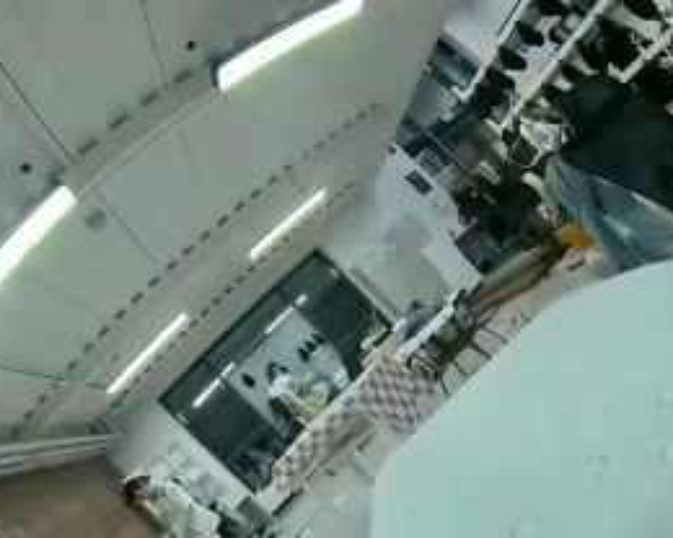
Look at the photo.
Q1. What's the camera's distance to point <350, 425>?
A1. About 1.91 meters.

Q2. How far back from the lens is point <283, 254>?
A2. About 5.39 meters.

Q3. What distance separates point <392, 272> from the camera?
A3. About 5.57 meters.

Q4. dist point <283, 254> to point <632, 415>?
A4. About 5.21 meters.

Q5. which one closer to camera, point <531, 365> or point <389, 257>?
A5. Point <531, 365>.

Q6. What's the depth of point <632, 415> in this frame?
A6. About 0.29 meters.

